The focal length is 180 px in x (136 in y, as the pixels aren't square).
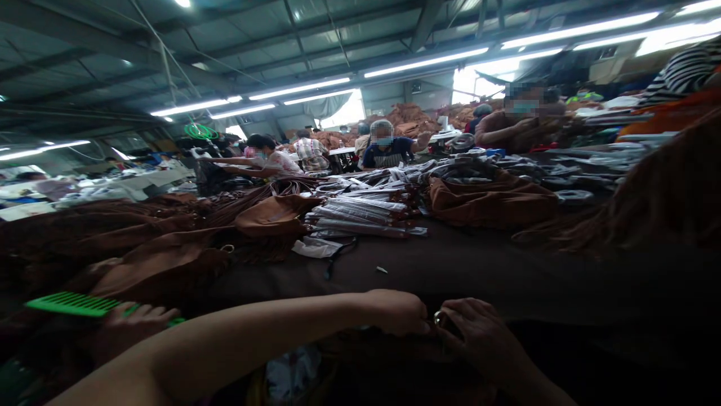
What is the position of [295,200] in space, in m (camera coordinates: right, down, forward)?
(-0.303, -0.005, 0.800)

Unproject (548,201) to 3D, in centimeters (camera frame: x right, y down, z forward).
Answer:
(52.0, 0.1, 48.9)

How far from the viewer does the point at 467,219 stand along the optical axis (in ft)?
1.683

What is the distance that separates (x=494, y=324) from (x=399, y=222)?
0.336 m

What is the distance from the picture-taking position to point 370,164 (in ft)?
5.196

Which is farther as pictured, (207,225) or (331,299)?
(207,225)

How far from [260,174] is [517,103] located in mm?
2151

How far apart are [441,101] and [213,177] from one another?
9.288 meters

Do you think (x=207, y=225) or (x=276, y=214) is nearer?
(x=276, y=214)

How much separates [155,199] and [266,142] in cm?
92.4

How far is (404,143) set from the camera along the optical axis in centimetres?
145.4

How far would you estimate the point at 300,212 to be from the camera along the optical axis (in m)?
0.791

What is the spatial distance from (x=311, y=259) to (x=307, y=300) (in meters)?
0.294

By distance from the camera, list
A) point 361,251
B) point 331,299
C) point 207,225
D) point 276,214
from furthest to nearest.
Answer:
1. point 207,225
2. point 276,214
3. point 361,251
4. point 331,299

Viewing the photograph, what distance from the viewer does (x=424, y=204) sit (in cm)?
64.6

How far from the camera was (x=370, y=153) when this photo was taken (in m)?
1.546

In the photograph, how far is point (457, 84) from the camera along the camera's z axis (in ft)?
22.812

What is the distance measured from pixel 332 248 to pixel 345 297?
28.8cm

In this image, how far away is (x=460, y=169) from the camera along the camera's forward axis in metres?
0.728

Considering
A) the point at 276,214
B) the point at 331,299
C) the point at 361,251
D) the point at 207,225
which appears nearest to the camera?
the point at 331,299

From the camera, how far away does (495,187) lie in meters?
0.581

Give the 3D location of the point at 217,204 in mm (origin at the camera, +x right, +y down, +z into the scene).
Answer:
(-873, 22, 1060)
